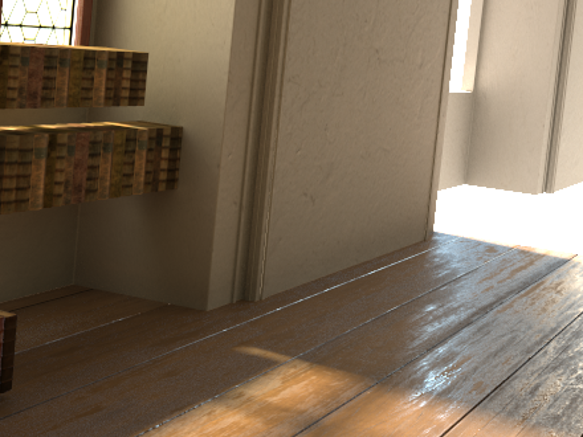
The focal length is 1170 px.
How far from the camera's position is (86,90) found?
588 centimetres

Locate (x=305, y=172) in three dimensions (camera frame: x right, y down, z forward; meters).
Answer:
(0.09, -0.29, 7.52)

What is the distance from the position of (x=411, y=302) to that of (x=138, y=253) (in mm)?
1759

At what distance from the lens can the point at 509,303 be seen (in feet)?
25.3

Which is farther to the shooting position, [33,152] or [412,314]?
[412,314]

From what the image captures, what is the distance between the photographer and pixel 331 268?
8176mm

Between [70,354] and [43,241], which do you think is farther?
[43,241]

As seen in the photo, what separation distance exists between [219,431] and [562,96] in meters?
10.1

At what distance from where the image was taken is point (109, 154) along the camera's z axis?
6137 millimetres

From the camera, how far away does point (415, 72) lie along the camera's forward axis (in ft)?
29.9

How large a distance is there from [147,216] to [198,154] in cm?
50

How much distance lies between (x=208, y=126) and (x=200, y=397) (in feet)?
6.37

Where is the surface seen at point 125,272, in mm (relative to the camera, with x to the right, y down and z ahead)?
(-963, 309, 7030)

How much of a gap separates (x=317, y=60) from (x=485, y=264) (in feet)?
8.27

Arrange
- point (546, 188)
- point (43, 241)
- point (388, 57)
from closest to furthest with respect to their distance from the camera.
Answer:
point (43, 241), point (388, 57), point (546, 188)

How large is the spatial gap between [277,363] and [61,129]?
5.19 feet

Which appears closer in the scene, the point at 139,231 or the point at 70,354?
the point at 70,354

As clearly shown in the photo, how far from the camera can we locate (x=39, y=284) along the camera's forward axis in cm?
690

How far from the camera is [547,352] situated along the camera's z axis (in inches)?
257

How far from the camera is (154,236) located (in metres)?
6.92

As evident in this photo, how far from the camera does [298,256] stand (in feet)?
25.0

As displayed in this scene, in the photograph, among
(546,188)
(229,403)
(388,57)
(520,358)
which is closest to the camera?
(229,403)

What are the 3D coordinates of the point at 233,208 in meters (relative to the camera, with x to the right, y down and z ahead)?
(-0.33, -0.06, 6.92)
